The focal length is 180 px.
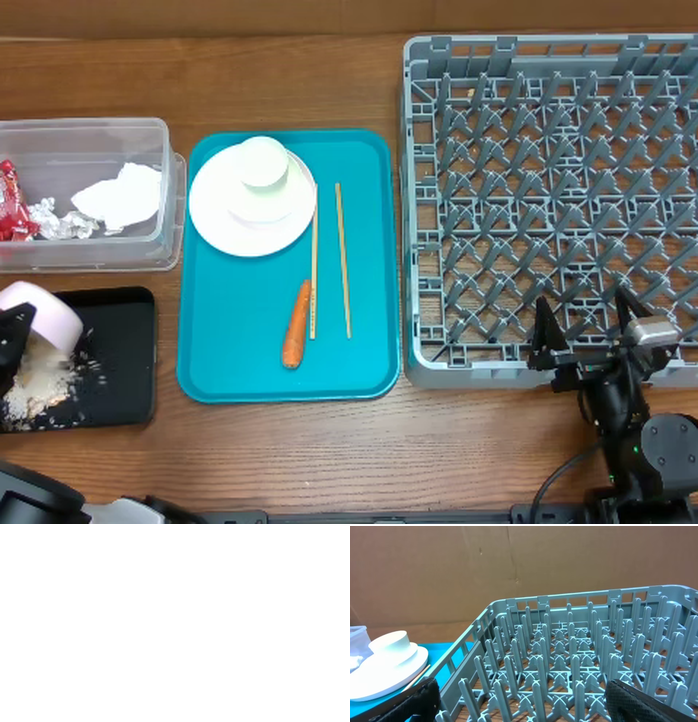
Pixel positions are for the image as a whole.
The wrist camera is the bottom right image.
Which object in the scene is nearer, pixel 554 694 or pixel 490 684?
pixel 554 694

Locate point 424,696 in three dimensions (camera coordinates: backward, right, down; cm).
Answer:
(-8.1, -4.6, 3.4)

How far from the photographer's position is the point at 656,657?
233 mm

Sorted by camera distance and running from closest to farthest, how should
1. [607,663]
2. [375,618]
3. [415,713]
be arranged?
1. [415,713]
2. [607,663]
3. [375,618]

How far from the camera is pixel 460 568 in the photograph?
0.605 meters

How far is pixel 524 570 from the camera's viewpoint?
56.8 cm

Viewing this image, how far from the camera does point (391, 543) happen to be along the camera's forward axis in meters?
0.615

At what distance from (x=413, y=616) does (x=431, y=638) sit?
212 mm

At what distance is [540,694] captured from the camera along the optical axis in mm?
229

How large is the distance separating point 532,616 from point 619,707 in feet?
1.439

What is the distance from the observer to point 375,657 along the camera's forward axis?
1.350 feet

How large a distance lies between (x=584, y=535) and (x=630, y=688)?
0.514 meters

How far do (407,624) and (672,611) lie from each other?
91.9 centimetres

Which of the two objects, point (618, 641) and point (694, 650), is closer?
point (694, 650)

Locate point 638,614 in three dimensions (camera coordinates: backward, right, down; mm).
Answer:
(-428, 283, -20)

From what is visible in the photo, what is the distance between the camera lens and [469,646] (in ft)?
1.432

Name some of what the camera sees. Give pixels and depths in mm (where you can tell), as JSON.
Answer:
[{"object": "plate", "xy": [382, 673], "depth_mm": 379}, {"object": "rack", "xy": [568, 651]}]

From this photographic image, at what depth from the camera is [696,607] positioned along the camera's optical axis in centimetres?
37.2
